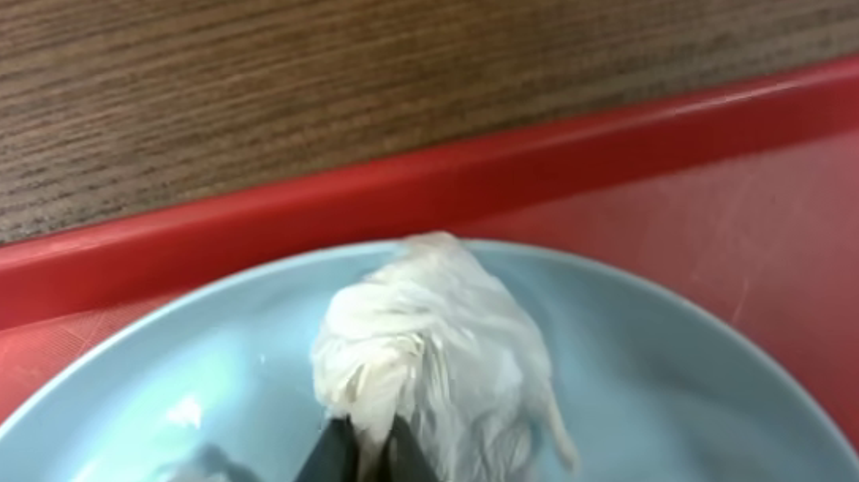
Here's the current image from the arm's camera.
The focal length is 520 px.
To line the gripper up with the plate near [688, 387], it needs to move six centimetres right.
The crumpled white paper near [435, 346] lies roughly two centimetres from the fingertips.
In this image, the depth of the plate near [688, 387] is roughly ten centimetres.
